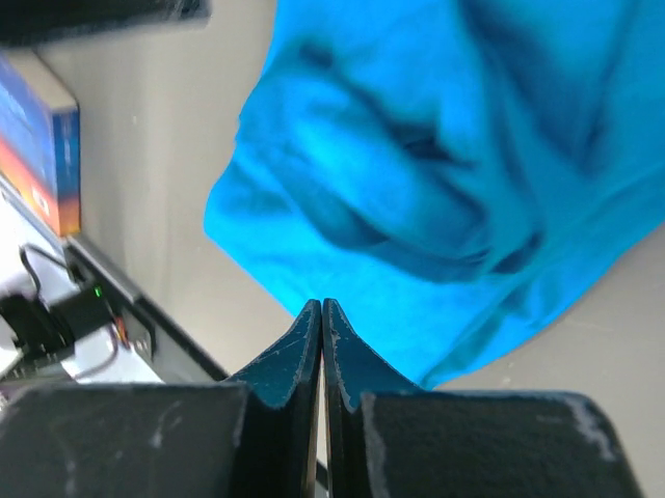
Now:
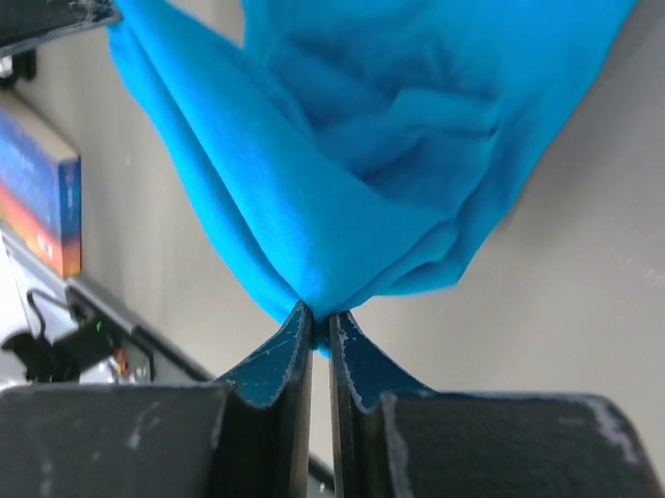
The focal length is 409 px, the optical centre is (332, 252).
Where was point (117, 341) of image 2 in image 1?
[117, 309]
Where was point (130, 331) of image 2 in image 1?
[132, 301]
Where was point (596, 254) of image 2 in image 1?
out of view
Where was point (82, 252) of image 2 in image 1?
[81, 212]
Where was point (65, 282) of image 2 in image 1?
[63, 241]
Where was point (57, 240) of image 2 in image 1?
[53, 196]
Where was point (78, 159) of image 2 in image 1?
[77, 110]
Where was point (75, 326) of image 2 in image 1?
[73, 288]
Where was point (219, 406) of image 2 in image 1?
on the gripper
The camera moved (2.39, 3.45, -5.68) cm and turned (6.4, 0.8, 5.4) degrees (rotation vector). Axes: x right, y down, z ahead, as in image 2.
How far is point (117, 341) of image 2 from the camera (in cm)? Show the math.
In image 1: (117, 309)
Lens distortion: small
With the camera's turn undone = (117, 309) rotated by (-6.4, -0.8, -5.4) degrees = (113, 378)
Disparity in y = 378 − 341 = 37 px
Pixels from centre = 378 − 252 = 126 px
Depth = (focal length × move down − pixels from centre × move ahead) / disparity = (409 × 3.45 − 126 × (-5.68)) / 37 = (1411.05 − (-715.68)) / 37 = 2126.73 / 37 = 57.5 cm
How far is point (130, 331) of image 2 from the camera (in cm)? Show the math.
In image 1: (132, 301)
Lens distortion: small
With the camera's turn undone = (132, 301) rotated by (-6.4, -0.8, -5.4) degrees = (128, 368)
Disparity in y = 368 − 331 = 37 px
Pixels from centre = 368 − 252 = 116 px
Depth = (focal length × move down − pixels from centre × move ahead) / disparity = (409 × 3.45 − 116 × (-5.68)) / 37 = (1411.05 − (-658.88)) / 37 = 2069.93 / 37 = 55.9 cm
